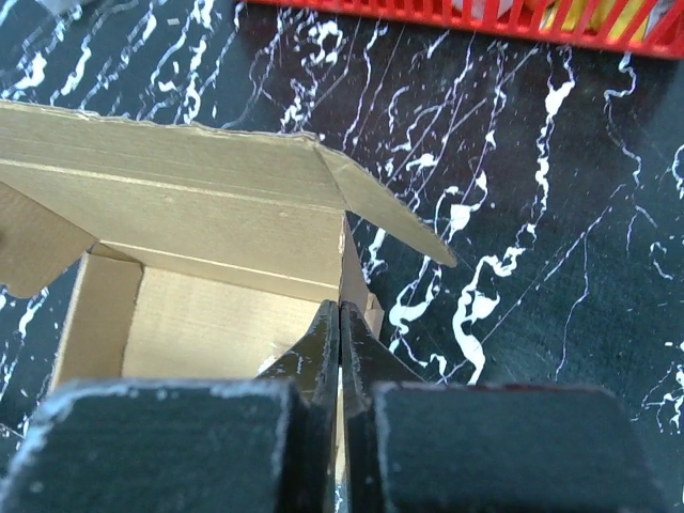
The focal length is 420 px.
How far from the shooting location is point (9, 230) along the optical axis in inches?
7.87

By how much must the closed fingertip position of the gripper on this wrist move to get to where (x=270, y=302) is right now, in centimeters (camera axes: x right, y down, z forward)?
(-4.9, 0.9, 13.4)

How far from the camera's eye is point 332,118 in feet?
1.065

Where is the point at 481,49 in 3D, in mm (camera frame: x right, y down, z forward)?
(102, -159, 312)

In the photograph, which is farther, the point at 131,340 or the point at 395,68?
the point at 395,68

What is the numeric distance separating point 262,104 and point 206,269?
0.510 feet

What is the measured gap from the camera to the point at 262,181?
5.24 inches

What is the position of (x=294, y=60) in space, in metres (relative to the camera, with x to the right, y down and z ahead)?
(-0.043, -0.168, 0.348)

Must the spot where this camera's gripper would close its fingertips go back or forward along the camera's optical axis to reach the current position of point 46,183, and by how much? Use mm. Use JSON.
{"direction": "forward", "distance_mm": 30}

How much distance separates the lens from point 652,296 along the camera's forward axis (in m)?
0.243

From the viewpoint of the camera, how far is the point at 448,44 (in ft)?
1.050

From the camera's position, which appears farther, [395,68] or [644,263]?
[395,68]

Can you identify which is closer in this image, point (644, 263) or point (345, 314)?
point (345, 314)

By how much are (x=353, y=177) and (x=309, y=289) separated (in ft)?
0.457

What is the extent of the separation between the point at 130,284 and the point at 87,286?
0.034m

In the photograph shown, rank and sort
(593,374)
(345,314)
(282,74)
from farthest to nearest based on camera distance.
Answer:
(282,74) > (593,374) > (345,314)

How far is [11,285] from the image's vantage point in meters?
0.207

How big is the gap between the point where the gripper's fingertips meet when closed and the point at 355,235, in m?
0.150

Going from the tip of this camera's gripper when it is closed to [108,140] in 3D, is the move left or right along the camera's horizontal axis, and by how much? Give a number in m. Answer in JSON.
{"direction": "left", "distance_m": 0.071}

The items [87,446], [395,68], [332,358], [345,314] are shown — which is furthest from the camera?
[395,68]

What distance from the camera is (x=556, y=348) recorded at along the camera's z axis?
0.247 m

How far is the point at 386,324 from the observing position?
0.895 feet

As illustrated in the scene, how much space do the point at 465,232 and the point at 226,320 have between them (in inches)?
6.80

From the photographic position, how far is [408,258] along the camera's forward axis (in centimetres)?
28.2

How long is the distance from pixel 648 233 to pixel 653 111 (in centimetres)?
8.5

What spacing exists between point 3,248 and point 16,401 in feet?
0.610

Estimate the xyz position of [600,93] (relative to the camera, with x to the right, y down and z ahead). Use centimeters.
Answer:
(17.4, -11.5, 28.3)
